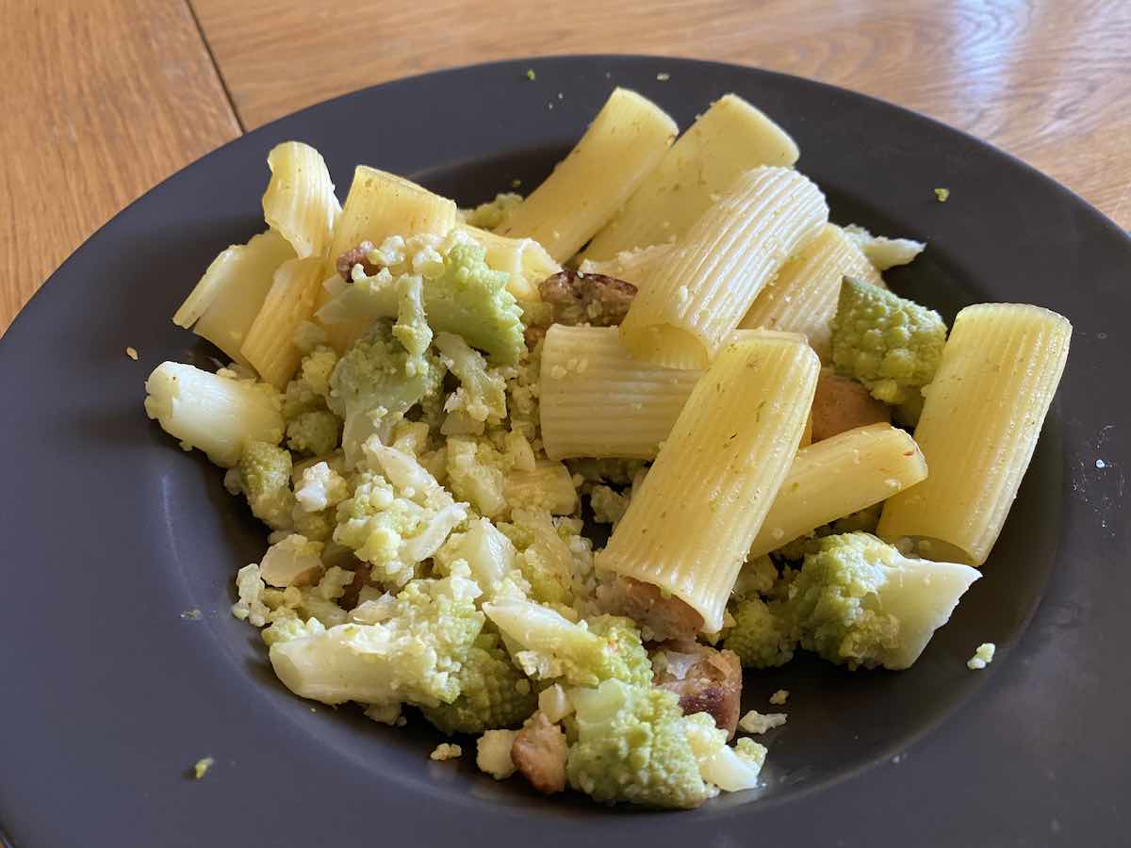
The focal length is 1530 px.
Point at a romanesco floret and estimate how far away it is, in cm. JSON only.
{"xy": [385, 648], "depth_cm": 23.2}
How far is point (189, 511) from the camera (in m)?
0.26
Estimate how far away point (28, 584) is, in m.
0.24
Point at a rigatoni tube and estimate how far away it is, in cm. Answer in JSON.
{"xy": [718, 471], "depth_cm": 24.3}
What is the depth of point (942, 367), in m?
0.27
